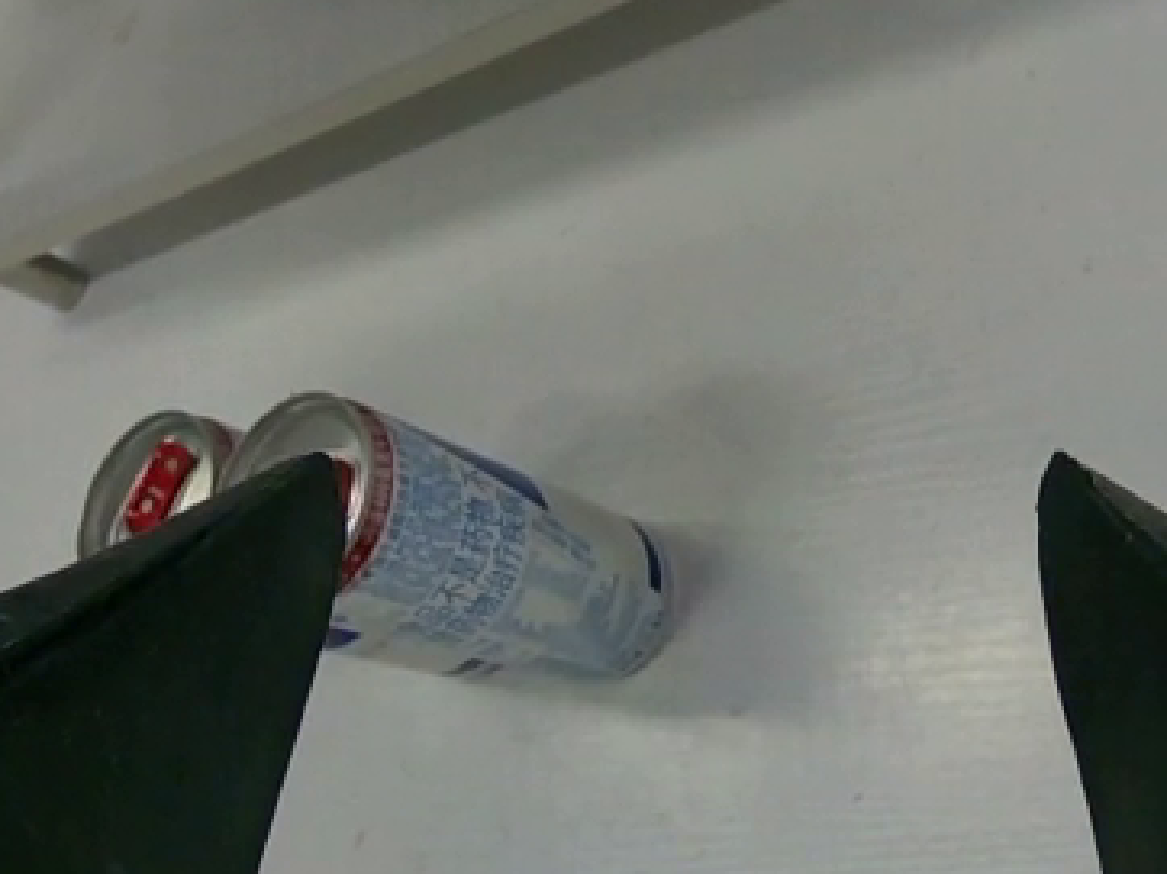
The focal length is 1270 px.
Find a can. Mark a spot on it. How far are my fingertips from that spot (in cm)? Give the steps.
Where the fingertips would meet: at (683, 495), depth ≈ 14.9 cm
Can: at (485, 572), depth ≈ 31.7 cm
Ahead = object depth − fingertip depth = 31.7 − 14.9 = 16.8 cm
Right of the fingertips ≈ -5.6 cm
Down from the fingertips ≈ 4.0 cm
Total distance = √(ahead² + right² + down²) = √(16.8² + (-5.6)² + 4.0²) = 18.2 cm
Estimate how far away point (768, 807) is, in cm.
35.2
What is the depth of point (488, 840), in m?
0.394
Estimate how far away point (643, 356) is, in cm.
43.1
